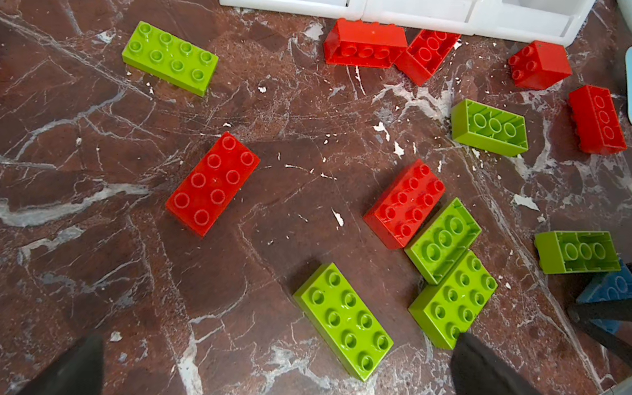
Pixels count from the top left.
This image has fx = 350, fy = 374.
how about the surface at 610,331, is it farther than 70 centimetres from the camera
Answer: no
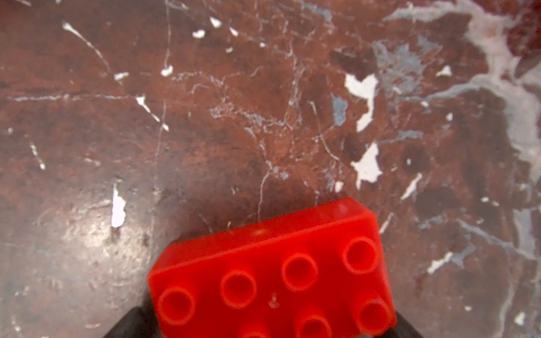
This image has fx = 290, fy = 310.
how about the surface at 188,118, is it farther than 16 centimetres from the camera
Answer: no
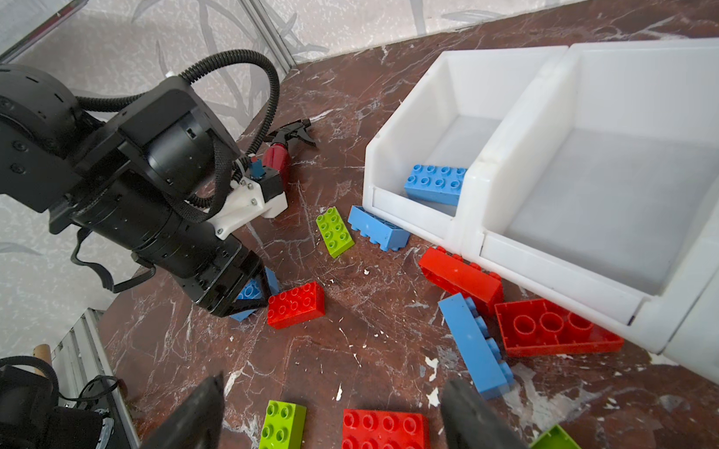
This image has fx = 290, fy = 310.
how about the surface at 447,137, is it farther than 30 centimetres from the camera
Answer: yes
